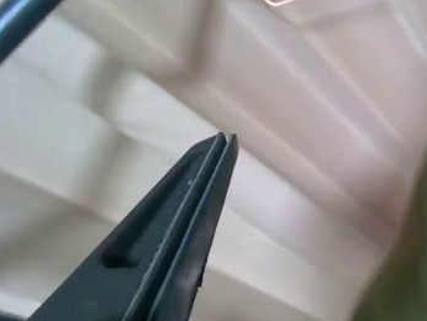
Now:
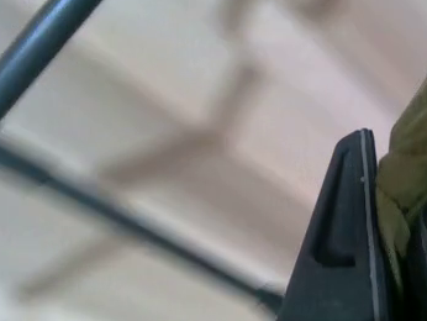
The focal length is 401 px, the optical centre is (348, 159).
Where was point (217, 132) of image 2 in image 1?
[89, 205]
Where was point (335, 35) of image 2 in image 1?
[205, 100]
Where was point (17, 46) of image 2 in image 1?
out of view
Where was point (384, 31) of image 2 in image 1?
[252, 93]
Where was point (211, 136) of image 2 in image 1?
[82, 210]
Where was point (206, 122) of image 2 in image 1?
[75, 197]
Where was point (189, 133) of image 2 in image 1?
[56, 211]
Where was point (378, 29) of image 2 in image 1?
[246, 92]
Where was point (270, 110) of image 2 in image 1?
[146, 176]
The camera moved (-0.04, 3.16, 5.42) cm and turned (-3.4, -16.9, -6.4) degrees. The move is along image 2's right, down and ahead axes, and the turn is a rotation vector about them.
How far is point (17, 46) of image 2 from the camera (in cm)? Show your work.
In image 1: out of view, so can't triangulate
Depth by eye ~ 27.6 cm
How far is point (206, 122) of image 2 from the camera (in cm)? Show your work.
In image 1: (75, 197)
Lens distortion: small
Without the rotation = (75, 197) rotated by (3.4, 16.9, 6.4) degrees = (222, 149)
Disparity in y = 149 - 122 = 27 px
Pixels from centre = 149 - 159 = -10 px
Depth = (focal length * move down - pixels from centre * move ahead) / disparity = (401 * 3.16 - (-10) * 5.42) / 27 = (1267.16 - (-54.2)) / 27 = 1321.36 / 27 = 48.9 cm
